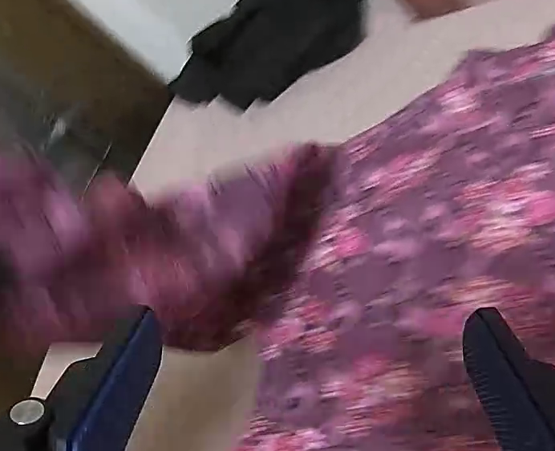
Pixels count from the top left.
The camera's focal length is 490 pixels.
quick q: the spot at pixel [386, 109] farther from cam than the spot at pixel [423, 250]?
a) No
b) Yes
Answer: b
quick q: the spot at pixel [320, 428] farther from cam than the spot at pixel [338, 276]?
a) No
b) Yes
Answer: a
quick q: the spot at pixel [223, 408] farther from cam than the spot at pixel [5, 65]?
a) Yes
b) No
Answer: b
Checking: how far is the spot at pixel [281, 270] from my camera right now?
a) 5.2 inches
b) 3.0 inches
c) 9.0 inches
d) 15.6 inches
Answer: d
